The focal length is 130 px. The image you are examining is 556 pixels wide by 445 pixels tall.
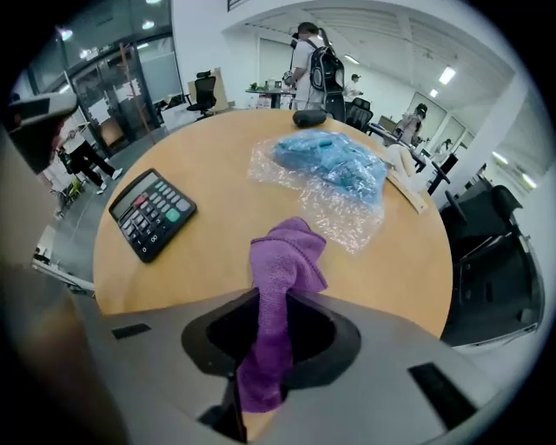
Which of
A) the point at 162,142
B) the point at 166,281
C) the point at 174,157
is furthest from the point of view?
the point at 162,142

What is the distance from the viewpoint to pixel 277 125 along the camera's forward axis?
1.279ft

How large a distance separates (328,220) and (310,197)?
0.049 metres

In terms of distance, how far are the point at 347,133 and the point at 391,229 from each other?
1.443ft

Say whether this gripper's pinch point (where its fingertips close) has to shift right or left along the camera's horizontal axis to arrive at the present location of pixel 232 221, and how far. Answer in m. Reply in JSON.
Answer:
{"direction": "left", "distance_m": 0.055}

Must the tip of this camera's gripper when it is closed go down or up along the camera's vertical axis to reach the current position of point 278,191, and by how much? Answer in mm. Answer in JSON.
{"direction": "up", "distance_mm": 111}

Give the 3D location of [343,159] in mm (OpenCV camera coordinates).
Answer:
(130, -124, 215)

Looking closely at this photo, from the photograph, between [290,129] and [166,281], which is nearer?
[166,281]

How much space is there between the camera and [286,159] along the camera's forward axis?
238mm

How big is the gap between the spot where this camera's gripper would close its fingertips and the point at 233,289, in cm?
5.6

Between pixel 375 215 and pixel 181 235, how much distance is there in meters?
0.316

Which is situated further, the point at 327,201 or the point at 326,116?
the point at 326,116

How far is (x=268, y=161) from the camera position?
26.4 cm

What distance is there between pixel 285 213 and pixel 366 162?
0.201 m

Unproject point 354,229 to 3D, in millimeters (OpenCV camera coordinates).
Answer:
(124, 6, 184)

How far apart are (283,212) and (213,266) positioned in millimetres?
125

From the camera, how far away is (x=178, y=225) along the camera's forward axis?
0.173 metres

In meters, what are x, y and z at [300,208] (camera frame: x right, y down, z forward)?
(0.040, -0.027, 0.204)

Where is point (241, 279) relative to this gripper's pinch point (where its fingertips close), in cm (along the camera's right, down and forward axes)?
(-3.2, 1.1, 4.0)

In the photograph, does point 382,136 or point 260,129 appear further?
point 382,136

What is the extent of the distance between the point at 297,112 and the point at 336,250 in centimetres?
45.2

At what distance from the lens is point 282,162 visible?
0.800ft

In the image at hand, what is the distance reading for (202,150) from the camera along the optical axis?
295mm

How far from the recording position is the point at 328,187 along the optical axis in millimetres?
218

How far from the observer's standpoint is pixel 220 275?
5.84 inches

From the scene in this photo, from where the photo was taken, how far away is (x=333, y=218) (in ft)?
0.635

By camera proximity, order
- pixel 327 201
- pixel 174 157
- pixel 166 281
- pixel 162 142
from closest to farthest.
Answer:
pixel 166 281 → pixel 327 201 → pixel 174 157 → pixel 162 142
